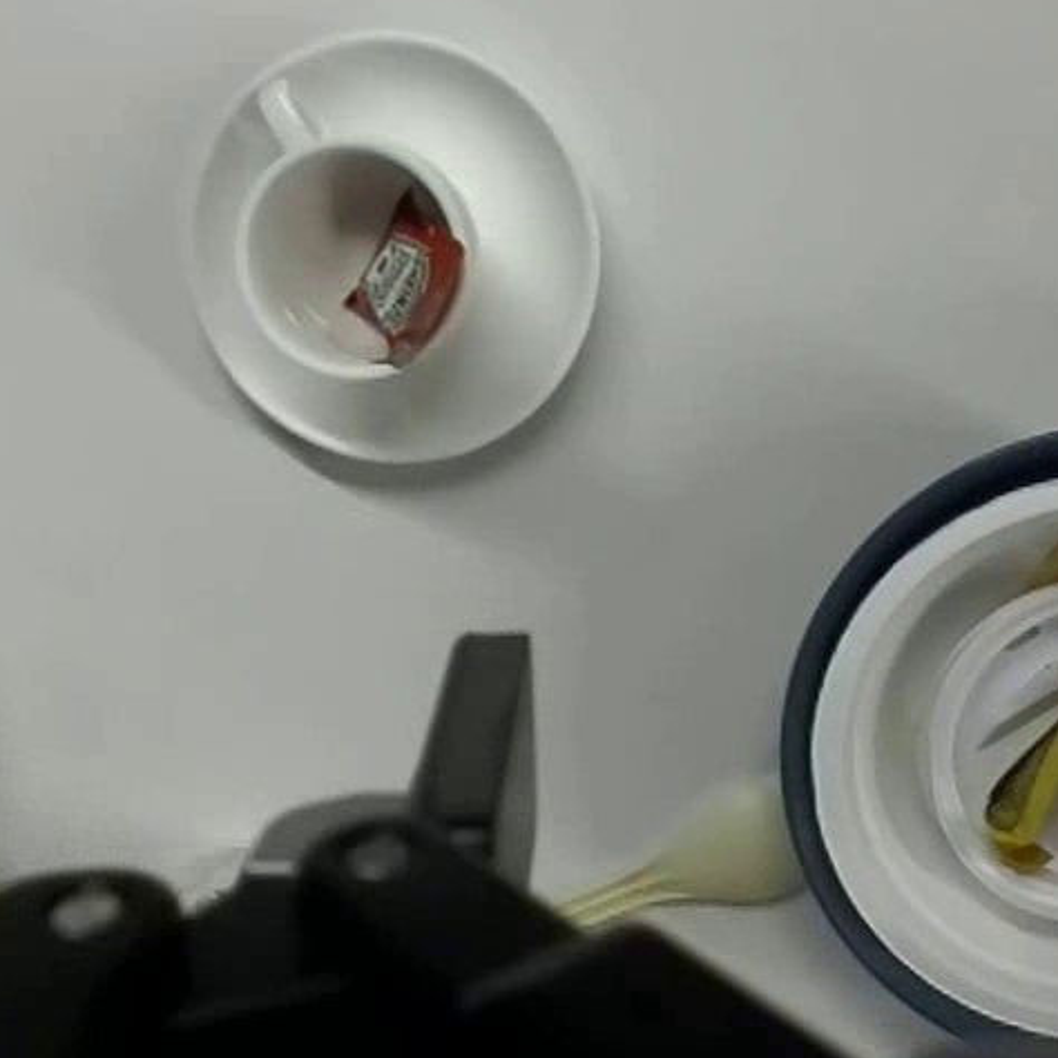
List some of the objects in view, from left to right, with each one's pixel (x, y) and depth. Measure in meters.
white cup: [311, 224], 0.437 m
red candy wrapper: [407, 289], 0.428 m
white saucer: [534, 266], 0.464 m
beige plastic spoon: [733, 847], 0.498 m

